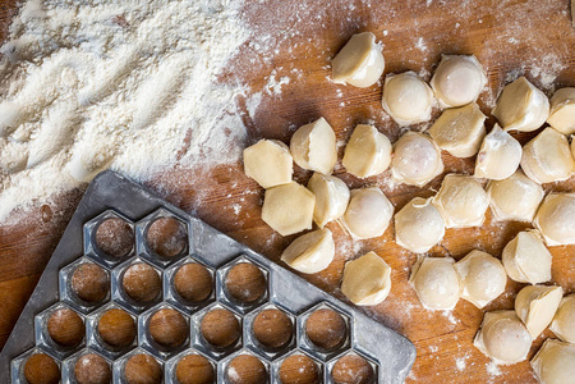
The spot at pixel (252, 298) and the dumpling dough at (521, 106) are 21 cm apart.
In camera coordinates, the dumpling dough at (521, 106) has a depth of 52 cm.
From where the picture was taken, the hexagonal mold cell at (160, 233) is about 54 cm away.
Along the camera's viewing axis, the round dough ball at (481, 278) is 53 cm out.
